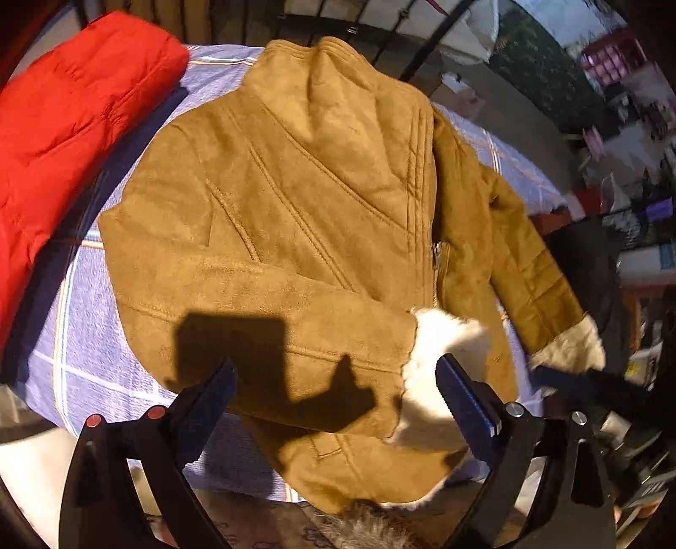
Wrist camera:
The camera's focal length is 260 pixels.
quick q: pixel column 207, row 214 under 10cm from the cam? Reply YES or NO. NO
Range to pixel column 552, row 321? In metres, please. 0.313m
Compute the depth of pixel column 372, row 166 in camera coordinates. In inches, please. 10.1in
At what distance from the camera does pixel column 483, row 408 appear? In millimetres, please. 69mm
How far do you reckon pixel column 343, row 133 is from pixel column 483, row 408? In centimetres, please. 27.2cm
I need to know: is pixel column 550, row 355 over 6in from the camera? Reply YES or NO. YES
